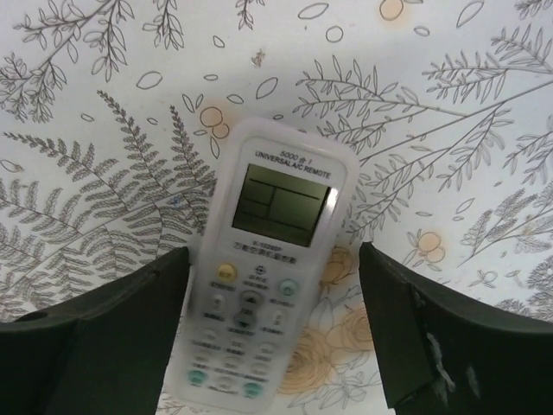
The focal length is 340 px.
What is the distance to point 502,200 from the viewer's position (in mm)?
147

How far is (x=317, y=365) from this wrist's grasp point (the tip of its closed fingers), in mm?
68

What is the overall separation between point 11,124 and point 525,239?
0.740ft

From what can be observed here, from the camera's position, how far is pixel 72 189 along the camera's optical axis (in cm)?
14.2

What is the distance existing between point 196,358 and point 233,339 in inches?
0.76

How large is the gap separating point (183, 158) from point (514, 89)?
13.6cm

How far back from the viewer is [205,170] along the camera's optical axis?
0.14 metres

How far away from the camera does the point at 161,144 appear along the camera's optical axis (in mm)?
137

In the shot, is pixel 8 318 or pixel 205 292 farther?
pixel 8 318

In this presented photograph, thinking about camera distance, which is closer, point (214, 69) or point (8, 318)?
point (214, 69)

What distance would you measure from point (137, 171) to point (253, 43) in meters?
0.07

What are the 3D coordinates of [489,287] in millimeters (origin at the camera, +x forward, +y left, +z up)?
(161, -102, -36)

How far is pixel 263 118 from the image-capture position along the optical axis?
0.442 feet

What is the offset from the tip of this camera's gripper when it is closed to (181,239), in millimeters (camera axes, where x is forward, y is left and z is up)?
(1, 41, 6)

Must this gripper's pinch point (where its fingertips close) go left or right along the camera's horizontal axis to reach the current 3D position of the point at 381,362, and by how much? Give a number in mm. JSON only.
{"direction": "right", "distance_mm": 38}

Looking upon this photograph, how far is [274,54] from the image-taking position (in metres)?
0.13

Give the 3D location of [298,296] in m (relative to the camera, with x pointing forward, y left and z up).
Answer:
(0.134, -0.009, -0.033)

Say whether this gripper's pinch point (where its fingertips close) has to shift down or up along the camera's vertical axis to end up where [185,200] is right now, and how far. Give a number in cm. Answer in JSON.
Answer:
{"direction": "up", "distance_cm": 2.4}

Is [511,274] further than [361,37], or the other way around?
[511,274]

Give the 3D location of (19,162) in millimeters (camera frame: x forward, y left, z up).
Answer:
(139, 106, 20)

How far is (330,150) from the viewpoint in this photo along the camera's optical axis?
0.12 metres

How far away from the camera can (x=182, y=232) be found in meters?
0.15

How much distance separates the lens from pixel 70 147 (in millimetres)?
137

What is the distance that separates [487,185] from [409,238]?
0.04 metres

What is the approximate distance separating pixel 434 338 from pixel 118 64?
0.453ft
